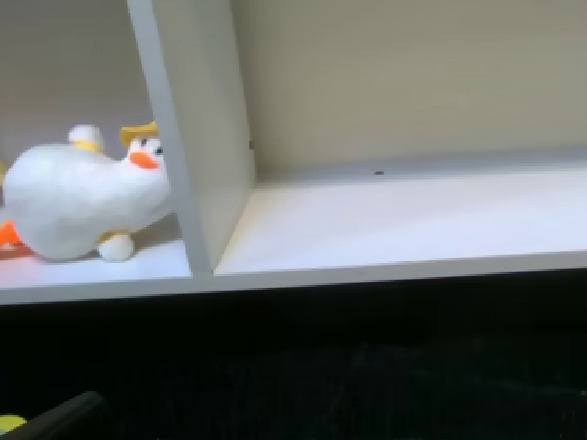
[INFO] which nearer pixel (x=232, y=277) vs pixel (x=453, y=166): pixel (x=232, y=277)
[INFO] pixel (x=301, y=140) distance from viewpoint: 483 millimetres
[INFO] lens-to-pixel (x=349, y=295) distance: 443 millimetres
[INFO] which farther pixel (x=432, y=47) vs pixel (x=130, y=149): pixel (x=432, y=47)
[INFO] pixel (x=127, y=367) depth estimate: 401 millimetres
